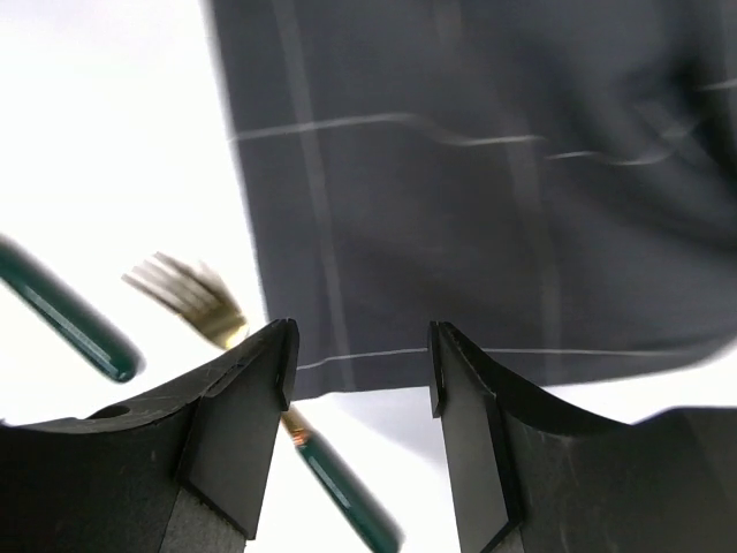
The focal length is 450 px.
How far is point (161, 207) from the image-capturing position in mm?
185

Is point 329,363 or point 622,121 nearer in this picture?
point 622,121

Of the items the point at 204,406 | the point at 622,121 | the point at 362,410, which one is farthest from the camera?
the point at 362,410

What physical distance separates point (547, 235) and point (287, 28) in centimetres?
12.4

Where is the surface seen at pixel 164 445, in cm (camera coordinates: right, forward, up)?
(-3.1, 6.5, -2.5)

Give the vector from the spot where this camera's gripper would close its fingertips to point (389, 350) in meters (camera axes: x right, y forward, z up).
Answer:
(0.011, 0.048, -0.015)

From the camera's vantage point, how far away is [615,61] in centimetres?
15.7

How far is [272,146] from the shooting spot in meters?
0.173

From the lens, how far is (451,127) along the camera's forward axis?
0.167 m

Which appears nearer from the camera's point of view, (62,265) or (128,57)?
(128,57)

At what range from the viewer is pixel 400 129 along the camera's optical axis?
16.8 cm

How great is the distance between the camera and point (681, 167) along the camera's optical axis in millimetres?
167

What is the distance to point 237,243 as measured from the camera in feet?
0.618

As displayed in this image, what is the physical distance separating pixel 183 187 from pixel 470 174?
11.4cm

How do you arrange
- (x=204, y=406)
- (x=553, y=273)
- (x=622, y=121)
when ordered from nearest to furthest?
(x=204, y=406) < (x=622, y=121) < (x=553, y=273)

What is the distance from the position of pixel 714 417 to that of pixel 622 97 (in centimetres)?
15.9

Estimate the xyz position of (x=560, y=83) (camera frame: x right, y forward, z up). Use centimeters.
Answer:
(6.5, 16.0, 6.8)

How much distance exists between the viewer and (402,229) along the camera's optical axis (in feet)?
0.591

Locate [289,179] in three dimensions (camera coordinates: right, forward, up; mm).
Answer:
(-35, 176, 37)

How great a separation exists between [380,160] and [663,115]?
104 millimetres

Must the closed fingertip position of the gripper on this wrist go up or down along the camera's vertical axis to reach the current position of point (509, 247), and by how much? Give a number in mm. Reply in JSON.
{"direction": "up", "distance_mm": 29}

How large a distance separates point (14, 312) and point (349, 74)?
0.186 metres

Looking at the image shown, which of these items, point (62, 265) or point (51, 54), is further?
point (62, 265)

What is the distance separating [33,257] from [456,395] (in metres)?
0.194

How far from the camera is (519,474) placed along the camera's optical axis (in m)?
0.060

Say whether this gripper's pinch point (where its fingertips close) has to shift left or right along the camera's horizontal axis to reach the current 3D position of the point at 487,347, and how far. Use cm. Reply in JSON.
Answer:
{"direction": "right", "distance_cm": 5.3}

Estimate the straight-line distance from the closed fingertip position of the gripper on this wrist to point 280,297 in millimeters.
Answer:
57
